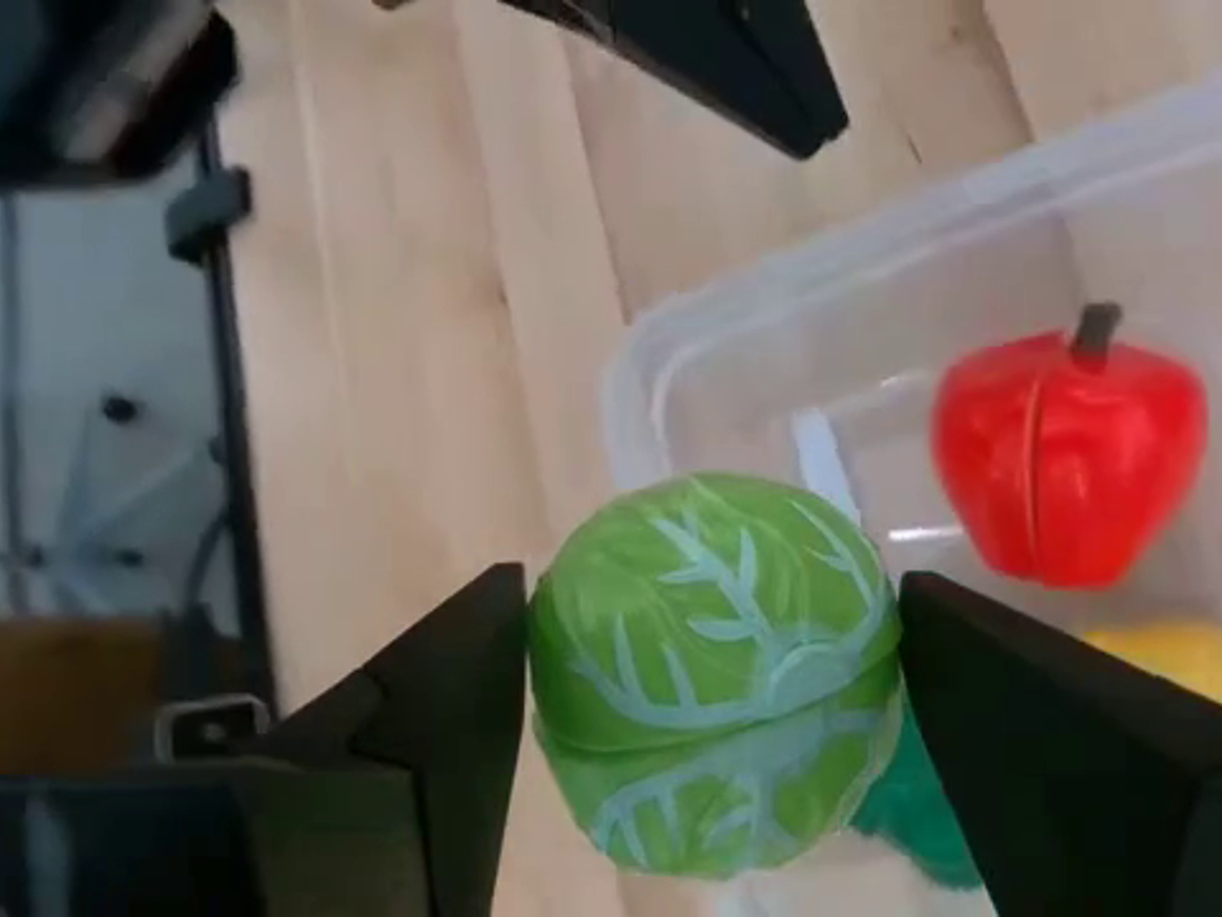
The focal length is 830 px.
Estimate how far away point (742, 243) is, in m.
0.273
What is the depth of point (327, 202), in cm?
37.1
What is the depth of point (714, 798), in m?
0.091
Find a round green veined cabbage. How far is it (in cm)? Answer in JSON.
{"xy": [711, 668], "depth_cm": 8.8}
